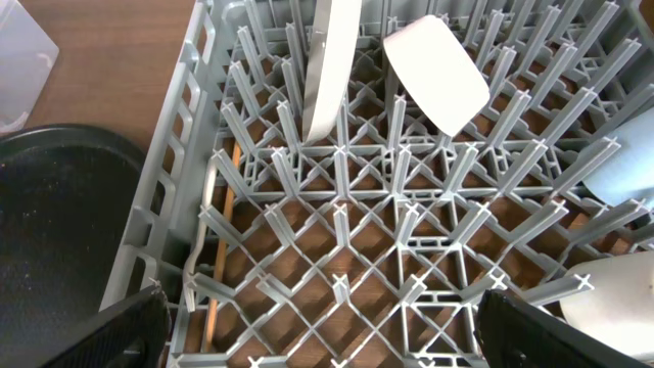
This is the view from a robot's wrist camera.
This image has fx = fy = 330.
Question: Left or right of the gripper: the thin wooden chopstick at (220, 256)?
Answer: left

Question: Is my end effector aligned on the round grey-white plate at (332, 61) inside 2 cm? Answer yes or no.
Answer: No

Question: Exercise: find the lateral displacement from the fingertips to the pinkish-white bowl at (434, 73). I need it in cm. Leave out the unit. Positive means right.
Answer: +9.2

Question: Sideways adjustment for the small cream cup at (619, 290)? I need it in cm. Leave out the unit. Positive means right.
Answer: +19.3

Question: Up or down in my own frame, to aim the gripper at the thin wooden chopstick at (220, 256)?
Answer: down

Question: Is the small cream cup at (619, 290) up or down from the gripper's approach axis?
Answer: down

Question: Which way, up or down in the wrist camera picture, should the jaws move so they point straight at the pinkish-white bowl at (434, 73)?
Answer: up

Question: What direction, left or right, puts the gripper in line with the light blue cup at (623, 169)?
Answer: right

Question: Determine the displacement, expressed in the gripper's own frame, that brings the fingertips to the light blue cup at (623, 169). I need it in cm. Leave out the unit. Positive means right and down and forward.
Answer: +25.2, +3.3, +18.8

